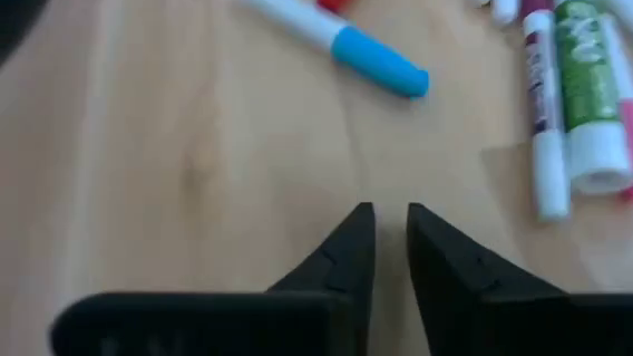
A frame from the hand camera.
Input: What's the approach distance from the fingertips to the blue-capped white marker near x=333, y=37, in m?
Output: 0.044 m more.
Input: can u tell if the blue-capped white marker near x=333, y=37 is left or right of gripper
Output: For the blue-capped white marker near x=333, y=37, it's left.
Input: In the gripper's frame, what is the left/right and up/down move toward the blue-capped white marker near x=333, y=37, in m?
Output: It's 0.020 m left and 0.052 m up.
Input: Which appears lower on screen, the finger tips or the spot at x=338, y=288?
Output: In the photo, the spot at x=338, y=288 appears lower than the finger tips.
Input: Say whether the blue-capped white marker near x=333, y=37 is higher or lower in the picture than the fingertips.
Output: The blue-capped white marker near x=333, y=37 is higher in the picture.
